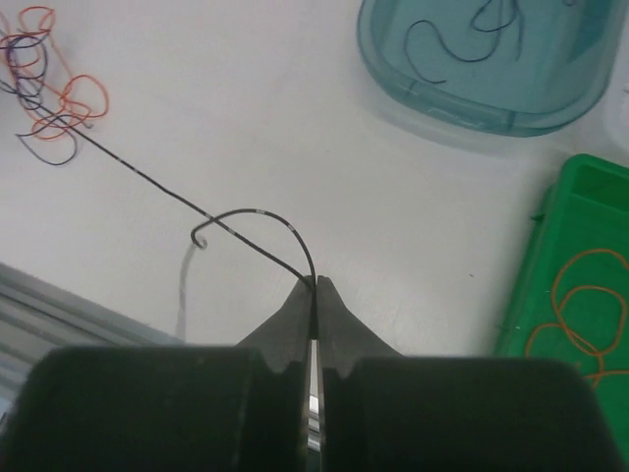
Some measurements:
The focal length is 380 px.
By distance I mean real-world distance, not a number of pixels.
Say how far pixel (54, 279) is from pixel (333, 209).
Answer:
0.335 m
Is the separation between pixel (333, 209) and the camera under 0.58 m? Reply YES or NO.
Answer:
YES
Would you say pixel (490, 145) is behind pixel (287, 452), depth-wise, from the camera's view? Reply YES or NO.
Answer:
YES
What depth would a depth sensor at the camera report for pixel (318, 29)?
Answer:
0.488 m
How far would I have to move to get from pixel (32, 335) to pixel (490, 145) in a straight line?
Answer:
0.575 m
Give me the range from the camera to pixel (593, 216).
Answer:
0.426 m
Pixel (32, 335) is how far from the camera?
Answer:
0.431 m
